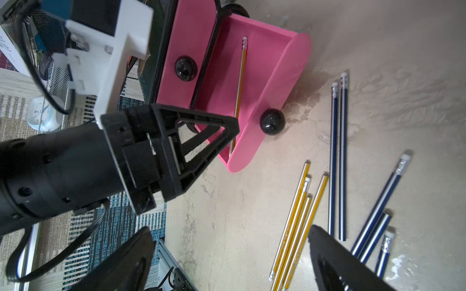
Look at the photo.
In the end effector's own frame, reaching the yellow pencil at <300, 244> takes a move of 100 mm to the right, 138 mm down and 89 mm forward.
